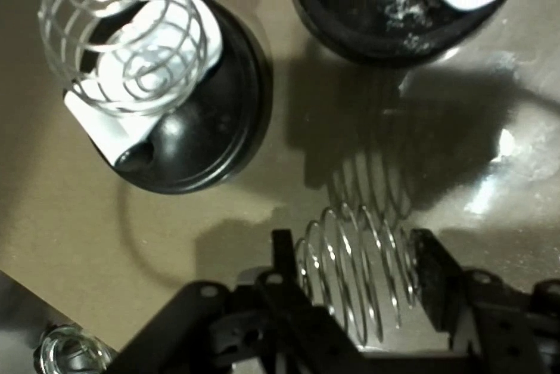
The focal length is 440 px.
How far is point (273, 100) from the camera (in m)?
0.211
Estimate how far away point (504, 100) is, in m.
0.186
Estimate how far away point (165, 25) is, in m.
0.164
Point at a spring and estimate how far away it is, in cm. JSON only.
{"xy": [339, 263], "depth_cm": 21.6}
